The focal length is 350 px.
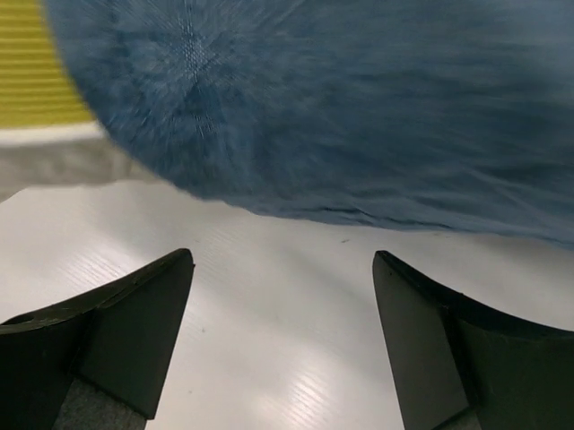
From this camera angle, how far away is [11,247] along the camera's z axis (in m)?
0.335

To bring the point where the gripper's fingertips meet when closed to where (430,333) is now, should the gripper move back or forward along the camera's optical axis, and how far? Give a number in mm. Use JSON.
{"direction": "back", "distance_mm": 62}

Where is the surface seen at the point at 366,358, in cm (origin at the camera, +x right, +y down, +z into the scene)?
(6.7, 13.7, 32.8)

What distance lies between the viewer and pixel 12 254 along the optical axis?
0.336 meters

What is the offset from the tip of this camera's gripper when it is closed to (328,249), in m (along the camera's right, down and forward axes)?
(0.037, 0.015, 0.176)

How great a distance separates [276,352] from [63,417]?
27.5 cm

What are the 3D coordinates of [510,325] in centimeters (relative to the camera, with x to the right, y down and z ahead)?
(4.5, 2.4, 7.2)

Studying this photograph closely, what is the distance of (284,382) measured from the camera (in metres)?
0.331

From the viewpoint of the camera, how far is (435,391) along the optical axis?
0.084 meters

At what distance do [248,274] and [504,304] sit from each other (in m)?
0.236

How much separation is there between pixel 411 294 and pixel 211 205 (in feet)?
0.836

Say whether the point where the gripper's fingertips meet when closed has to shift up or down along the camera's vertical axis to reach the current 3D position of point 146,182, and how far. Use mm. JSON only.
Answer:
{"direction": "up", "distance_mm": 47}

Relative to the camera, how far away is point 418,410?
0.318 feet

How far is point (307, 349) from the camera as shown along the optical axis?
1.081 ft

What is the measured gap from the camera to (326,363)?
0.329 m

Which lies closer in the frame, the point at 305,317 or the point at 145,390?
the point at 145,390

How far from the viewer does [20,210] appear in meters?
0.334

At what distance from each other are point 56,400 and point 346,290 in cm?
27.7

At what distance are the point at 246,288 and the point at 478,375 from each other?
11.00 inches

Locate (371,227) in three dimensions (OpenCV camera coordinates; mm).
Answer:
(70, 14, 321)

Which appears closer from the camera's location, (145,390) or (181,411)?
(145,390)

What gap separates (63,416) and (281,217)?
25.1cm

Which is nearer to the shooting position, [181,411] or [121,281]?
[121,281]

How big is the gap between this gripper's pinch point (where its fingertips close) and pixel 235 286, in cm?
19.4

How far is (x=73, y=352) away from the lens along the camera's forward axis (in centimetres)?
7.1
